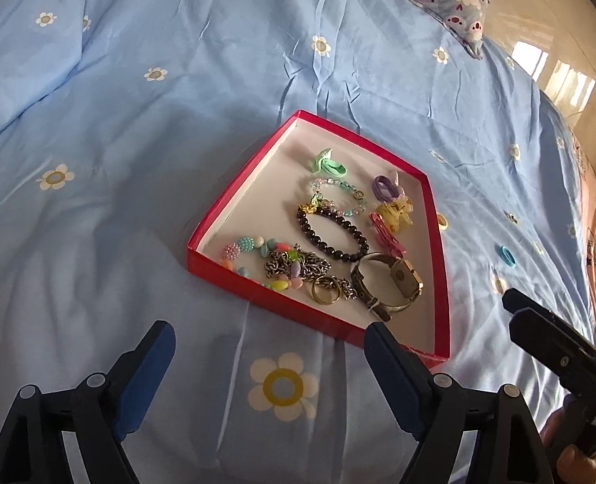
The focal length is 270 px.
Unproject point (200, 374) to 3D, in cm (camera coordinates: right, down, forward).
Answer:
(-6.1, 8.4, 15.0)

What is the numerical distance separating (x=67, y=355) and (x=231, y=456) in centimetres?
13.5

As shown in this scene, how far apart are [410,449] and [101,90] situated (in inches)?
25.09

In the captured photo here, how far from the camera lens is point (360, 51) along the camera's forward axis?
467 millimetres

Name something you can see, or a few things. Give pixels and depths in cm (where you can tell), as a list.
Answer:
- red tray (317, 313): 16.8 cm
- colourful bead bracelet (246, 248)
- dark bead bracelet (329, 236)
- flowered blue sheet (105, 225): 19.8 cm
- gold watch (393, 278): 24.0 cm

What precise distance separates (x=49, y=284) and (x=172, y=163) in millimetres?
177

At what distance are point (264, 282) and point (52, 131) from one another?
38.9 cm

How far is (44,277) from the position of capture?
148mm

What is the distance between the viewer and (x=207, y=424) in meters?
0.13

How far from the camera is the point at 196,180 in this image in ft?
0.81

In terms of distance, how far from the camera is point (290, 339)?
176mm

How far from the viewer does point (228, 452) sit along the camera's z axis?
126mm

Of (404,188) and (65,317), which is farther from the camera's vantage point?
(404,188)

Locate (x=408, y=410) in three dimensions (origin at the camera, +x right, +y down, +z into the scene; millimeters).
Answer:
(36, 51, 67)

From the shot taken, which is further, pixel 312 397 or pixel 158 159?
pixel 158 159

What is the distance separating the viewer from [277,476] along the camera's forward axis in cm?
11.9

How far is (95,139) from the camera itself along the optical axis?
0.26 meters

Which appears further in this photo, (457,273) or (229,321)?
(457,273)
